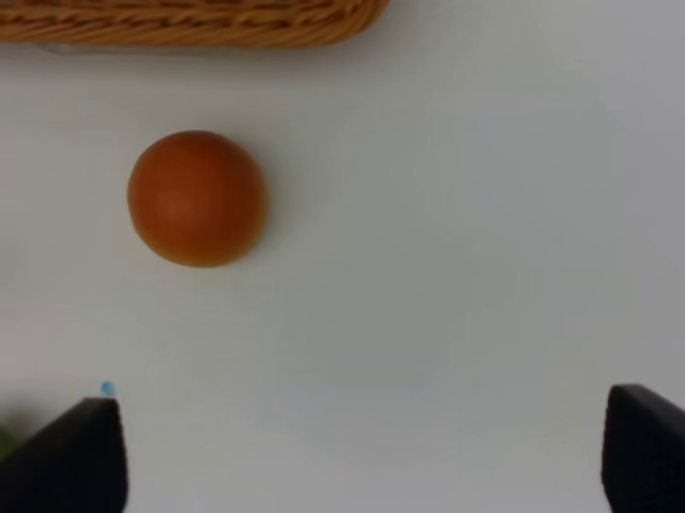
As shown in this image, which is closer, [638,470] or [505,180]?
[638,470]

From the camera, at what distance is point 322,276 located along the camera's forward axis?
0.341m

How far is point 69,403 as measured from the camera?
33.1 centimetres

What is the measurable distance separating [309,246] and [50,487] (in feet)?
0.835

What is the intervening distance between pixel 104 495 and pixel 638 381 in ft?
0.963

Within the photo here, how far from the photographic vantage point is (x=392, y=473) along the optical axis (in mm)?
325

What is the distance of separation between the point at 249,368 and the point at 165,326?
0.049 m

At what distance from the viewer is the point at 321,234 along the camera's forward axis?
0.344m

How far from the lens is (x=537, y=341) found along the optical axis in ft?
1.099

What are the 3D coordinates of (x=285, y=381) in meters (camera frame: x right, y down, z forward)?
(-0.029, 0.062, 0.332)

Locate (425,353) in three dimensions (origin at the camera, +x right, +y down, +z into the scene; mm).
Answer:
(43, 48, 334)

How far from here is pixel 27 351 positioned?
335 millimetres

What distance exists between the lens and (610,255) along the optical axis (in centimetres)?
34.2

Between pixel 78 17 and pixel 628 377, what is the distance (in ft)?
1.036

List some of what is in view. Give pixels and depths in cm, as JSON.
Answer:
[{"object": "peach", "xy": [197, 198], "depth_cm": 29.3}]

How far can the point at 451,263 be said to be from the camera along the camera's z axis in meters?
0.342

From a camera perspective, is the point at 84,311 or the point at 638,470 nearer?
the point at 638,470
